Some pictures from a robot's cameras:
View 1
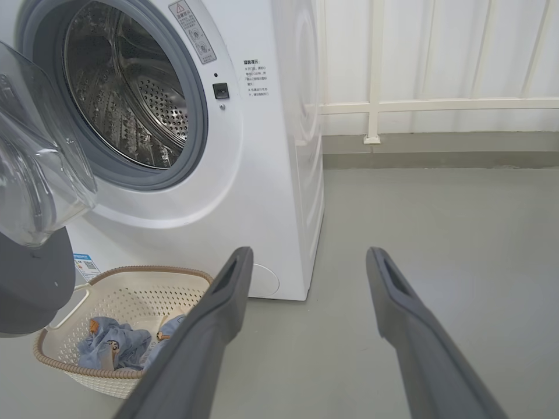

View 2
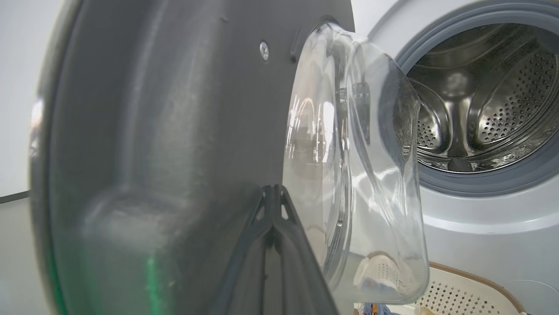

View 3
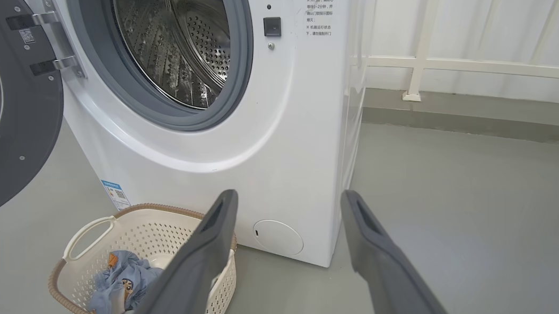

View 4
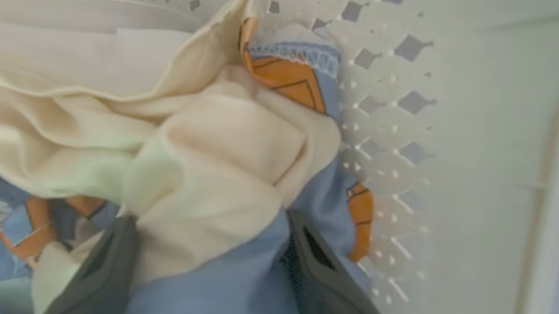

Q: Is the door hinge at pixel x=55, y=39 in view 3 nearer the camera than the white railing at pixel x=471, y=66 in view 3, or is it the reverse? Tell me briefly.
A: The door hinge is nearer.
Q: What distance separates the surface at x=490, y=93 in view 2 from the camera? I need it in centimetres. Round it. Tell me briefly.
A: Approximately 56 centimeters.
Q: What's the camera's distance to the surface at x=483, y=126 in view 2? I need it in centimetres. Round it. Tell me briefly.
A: Looks like 59 centimeters.
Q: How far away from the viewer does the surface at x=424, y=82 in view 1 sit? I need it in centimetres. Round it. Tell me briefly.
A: 107 centimeters or so.
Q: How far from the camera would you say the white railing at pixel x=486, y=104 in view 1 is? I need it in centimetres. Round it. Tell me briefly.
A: 102 centimeters.
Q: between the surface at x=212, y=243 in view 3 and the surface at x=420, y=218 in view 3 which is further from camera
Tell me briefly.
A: The surface at x=420, y=218 in view 3 lies farther out.
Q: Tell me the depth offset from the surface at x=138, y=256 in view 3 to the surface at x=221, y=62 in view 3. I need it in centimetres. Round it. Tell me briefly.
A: The surface at x=221, y=62 in view 3 sits 17 centimeters further back.
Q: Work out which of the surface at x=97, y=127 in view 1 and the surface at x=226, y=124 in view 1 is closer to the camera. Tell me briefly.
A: The surface at x=226, y=124 in view 1, by the look of it.
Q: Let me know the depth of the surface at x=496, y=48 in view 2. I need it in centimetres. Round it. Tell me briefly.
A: Maybe 49 centimeters.
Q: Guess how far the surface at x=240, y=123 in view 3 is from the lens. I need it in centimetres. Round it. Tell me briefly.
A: Depth: 41 centimeters.
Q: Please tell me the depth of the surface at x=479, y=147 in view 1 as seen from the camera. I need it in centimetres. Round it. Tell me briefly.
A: Close to 109 centimeters.
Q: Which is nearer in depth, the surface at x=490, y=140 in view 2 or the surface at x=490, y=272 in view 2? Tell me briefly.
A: Pretty sure it's the surface at x=490, y=272 in view 2.
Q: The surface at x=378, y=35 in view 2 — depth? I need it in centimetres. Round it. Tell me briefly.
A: That's 36 centimeters.
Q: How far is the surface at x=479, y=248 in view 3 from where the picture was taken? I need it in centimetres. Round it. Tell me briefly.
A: About 56 centimeters from the camera.
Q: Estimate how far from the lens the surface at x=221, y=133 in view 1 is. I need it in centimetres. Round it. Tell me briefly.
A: Looks like 46 centimeters.
